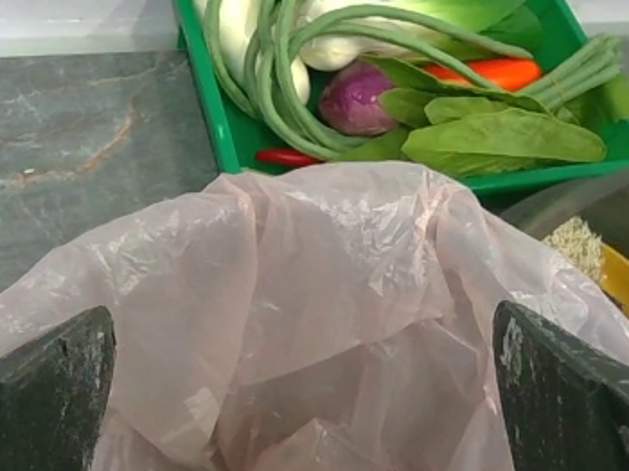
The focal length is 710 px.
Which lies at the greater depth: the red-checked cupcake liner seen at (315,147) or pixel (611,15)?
I can't see the red-checked cupcake liner here.
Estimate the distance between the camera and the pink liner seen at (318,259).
about 9 inches
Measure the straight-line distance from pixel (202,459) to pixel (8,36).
about 15 inches
